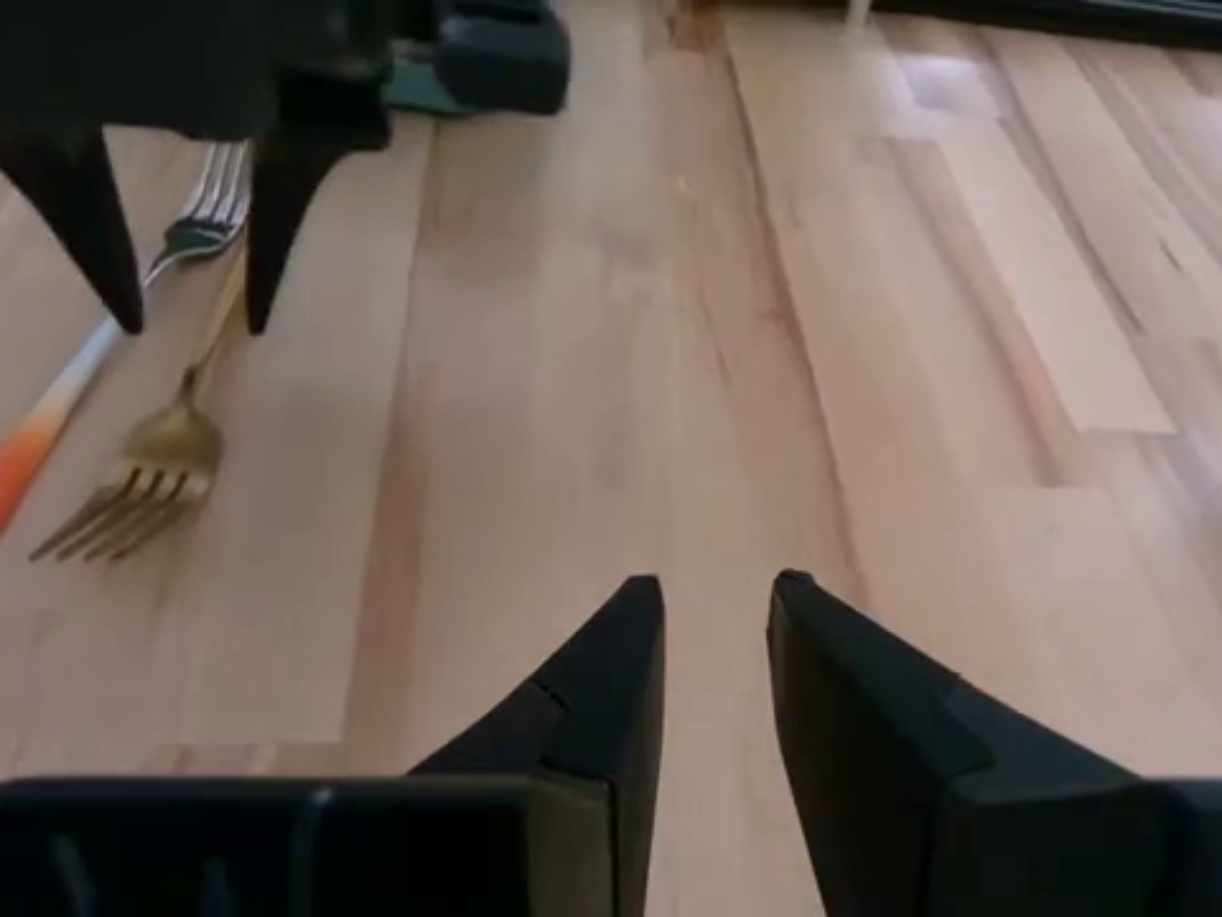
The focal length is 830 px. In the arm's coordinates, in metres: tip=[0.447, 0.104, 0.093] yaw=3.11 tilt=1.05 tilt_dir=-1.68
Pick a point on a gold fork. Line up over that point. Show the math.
Gold fork: at (151, 492)
Going straight down, the gripper lands at: (633, 827)
Error right in the image ≈ -0.133 m
Error up in the image ≈ 0.078 m
Image right, in the arm's axes = (cos(yaw), sin(yaw)) = (cos(3.11), sin(3.11)) = (-1.000, 0.032)
Image up, in the arm's axes = (-sin(yaw), cos(yaw)) = (-0.032, -1.000)
Move = error right · image right + error up · image up = -0.133 · (-1.000, 0.032) + 0.078 · (-0.032, -1.000) = (0.131, -0.082) m
Target = tip + move = (0.447, 0.104) + (0.131, -0.082) = (0.578, 0.022) m
Length of the move = √(0.131² + (-0.082)²) = 0.155 m
Lined up to begin with (within 0.02 m)? 0.155 ≥ 0.02, so no
